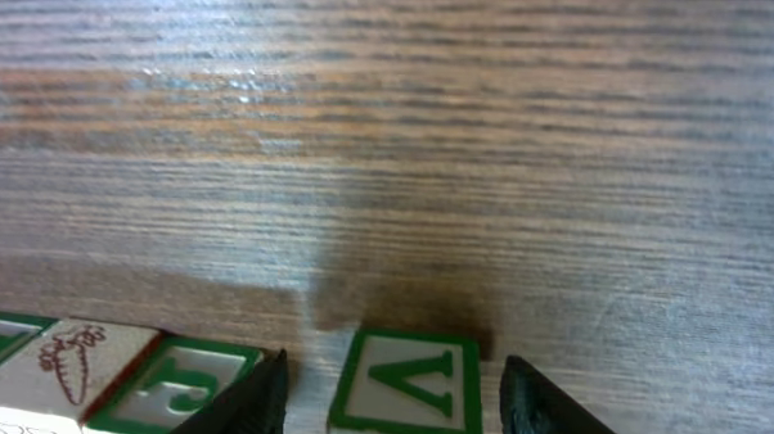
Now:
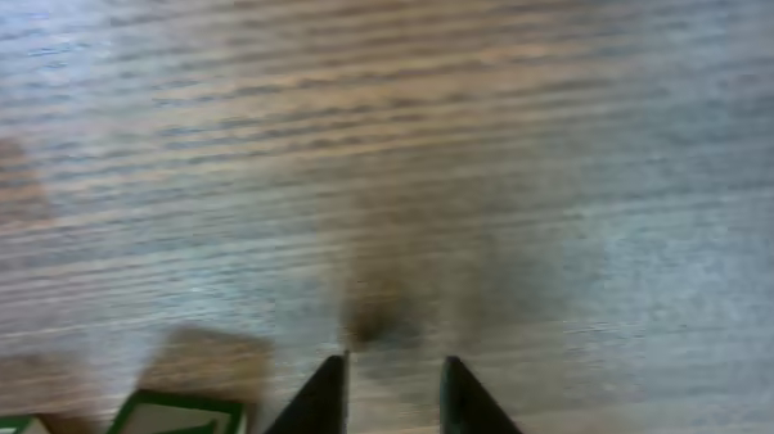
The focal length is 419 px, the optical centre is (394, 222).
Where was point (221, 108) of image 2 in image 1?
[601, 78]
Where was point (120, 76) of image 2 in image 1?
[513, 28]
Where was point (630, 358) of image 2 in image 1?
out of view
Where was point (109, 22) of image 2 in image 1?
out of view
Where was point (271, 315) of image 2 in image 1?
[541, 301]
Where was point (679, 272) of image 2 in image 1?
out of view
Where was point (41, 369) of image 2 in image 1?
[286, 306]
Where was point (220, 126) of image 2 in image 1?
[590, 97]
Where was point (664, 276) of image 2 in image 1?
out of view
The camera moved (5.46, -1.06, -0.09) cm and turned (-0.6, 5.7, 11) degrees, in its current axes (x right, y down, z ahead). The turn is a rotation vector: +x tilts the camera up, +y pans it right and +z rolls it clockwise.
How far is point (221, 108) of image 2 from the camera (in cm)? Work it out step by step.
In image 1: (601, 78)
Lens distortion: small
Corrected for the turn = (601, 78) rotated by (0.6, -5.7, -11) degrees = (522, 47)
Parallax in x = 522 - 221 = 301 px
Pixels from centre = 522 - 394 = 128 px
Depth = (focal length * move right - pixels from centre * move ahead) / parallax = (419 * 5.46 - 128 * (-0.09)) / 301 = (2287.74 - (-11.52)) / 301 = 2299.26 / 301 = 7.6 cm
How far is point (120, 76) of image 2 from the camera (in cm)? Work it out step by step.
In image 1: (513, 28)
Lens distortion: small
Corrected for the turn = (513, 28) rotated by (0.6, -5.7, -11) degrees = (431, 11)
Parallax in x = 431 - 120 = 311 px
Pixels from centre = 431 - 394 = 37 px
Depth = (focal length * move right - pixels from centre * move ahead) / parallax = (419 * 5.46 - 37 * (-0.09)) / 311 = (2287.74 - (-3.33)) / 311 = 2291.07 / 311 = 7.4 cm
